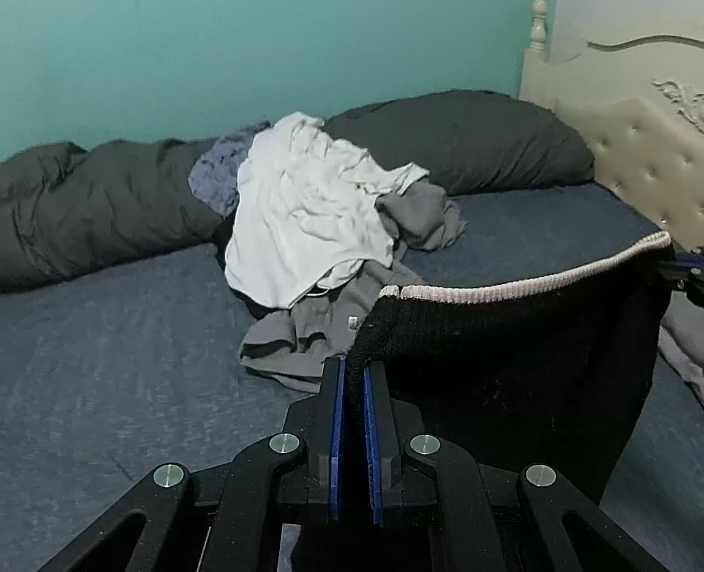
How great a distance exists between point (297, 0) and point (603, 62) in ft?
3.060

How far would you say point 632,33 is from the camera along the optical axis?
0.663 meters

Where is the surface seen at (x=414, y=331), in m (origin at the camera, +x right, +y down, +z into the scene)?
(0.021, 0.015, 0.124)

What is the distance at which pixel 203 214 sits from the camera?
0.735m

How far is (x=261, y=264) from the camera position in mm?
657

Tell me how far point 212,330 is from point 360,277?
27.0 centimetres

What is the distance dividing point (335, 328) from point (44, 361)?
0.551m

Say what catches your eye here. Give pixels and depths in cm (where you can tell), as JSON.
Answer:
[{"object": "bed", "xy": [63, 372], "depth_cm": 50.7}, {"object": "cream tufted headboard", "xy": [675, 169]}, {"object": "black knit garment", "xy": [522, 372]}, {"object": "crumpled white shirt", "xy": [308, 218], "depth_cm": 68.3}, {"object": "dark grey duvet", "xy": [93, 212], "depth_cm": 63.8}, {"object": "grey garment", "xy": [314, 335], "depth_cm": 57.9}]

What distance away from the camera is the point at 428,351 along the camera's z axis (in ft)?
0.406

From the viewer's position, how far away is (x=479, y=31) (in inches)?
39.97

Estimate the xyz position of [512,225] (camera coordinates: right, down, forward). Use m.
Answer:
(0.395, -0.146, 0.863)

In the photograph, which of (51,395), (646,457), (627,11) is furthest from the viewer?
(627,11)

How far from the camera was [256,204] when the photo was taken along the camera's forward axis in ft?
2.379

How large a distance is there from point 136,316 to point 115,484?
0.326m

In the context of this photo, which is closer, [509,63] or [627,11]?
[627,11]

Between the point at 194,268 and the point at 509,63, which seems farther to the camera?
the point at 509,63

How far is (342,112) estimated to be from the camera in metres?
1.085

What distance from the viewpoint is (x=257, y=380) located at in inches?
21.34
